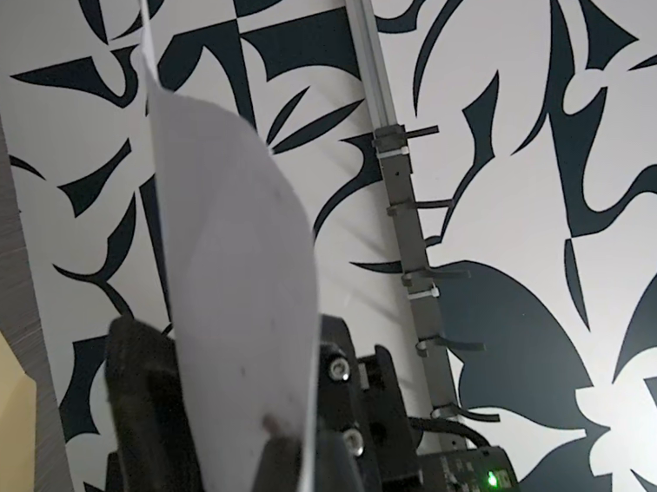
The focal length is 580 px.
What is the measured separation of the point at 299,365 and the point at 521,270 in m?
0.649

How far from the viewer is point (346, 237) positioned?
0.714 m

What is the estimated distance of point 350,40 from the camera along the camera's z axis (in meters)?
0.675

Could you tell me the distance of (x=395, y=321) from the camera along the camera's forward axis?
727 mm

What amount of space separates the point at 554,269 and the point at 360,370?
21.58 inches

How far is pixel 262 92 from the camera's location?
691 mm

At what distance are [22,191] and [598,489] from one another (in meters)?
0.773

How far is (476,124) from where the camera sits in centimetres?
68.5

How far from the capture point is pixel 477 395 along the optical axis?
735mm

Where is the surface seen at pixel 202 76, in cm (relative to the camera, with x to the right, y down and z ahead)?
(-15.6, -19.9, 69.2)

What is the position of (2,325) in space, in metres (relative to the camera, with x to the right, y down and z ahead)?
(-0.345, 0.075, 0.615)

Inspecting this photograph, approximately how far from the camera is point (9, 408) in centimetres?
61.2

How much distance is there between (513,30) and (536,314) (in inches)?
12.27

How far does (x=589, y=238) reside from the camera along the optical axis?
0.699 m

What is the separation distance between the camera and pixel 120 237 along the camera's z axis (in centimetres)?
73.1

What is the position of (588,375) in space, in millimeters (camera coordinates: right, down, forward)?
(297, 131, 724)

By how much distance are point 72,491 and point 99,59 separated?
48.3cm

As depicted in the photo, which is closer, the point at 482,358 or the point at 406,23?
the point at 406,23

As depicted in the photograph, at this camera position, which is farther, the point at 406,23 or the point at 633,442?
the point at 633,442

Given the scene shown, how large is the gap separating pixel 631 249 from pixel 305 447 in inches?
27.63

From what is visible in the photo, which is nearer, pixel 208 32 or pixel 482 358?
pixel 208 32
